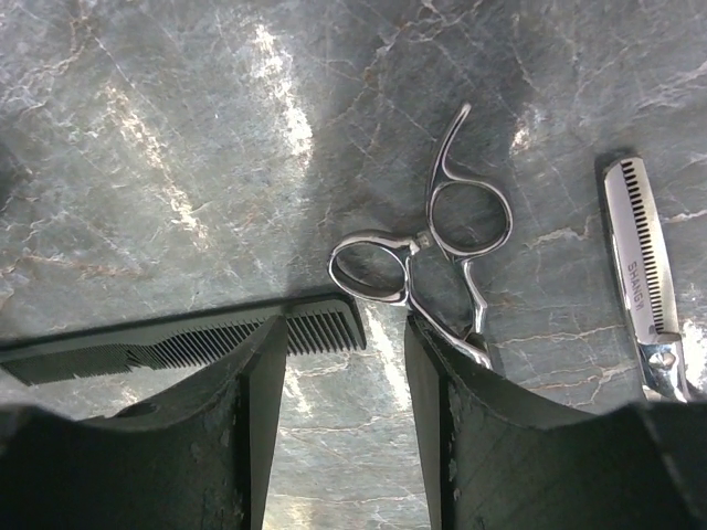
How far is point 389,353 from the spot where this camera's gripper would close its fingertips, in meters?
0.02

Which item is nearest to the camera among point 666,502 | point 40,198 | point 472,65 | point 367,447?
point 666,502

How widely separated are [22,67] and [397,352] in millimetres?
144

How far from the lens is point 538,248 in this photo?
0.409 ft

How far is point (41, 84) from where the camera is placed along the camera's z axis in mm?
118

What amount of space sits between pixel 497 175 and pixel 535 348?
0.224ft

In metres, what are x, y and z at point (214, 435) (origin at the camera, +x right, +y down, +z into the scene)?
(-0.022, 0.028, 0.070)

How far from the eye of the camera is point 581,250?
0.402 feet

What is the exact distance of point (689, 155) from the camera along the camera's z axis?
0.336 ft

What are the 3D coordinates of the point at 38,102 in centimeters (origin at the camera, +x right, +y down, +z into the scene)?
(-8.9, -4.7, 12.1)

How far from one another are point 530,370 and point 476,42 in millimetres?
113

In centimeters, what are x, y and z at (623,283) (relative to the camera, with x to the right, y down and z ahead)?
(7.6, 0.5, 12.0)

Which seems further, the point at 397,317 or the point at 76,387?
the point at 76,387

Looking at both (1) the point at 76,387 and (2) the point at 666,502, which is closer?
(2) the point at 666,502

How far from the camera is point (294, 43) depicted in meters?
0.10

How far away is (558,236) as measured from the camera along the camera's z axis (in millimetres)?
121

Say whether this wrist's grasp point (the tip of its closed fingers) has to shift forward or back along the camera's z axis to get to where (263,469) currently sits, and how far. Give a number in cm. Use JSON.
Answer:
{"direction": "back", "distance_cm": 4.0}

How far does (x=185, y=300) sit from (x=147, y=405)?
0.09 m

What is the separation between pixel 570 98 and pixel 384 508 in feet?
0.75

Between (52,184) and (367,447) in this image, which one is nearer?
(52,184)

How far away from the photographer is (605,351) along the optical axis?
145 millimetres

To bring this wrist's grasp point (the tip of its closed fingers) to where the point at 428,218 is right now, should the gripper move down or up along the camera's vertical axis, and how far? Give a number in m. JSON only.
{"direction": "up", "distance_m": 0.035}

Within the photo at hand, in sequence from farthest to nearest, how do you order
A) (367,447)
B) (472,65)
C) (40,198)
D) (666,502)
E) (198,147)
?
(367,447) → (40,198) → (198,147) → (472,65) → (666,502)

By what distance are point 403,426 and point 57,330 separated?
0.518 ft

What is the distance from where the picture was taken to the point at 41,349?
196 millimetres

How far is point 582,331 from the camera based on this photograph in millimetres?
141

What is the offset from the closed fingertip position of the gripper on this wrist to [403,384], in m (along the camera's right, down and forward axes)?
(0.023, 0.027, 0.024)
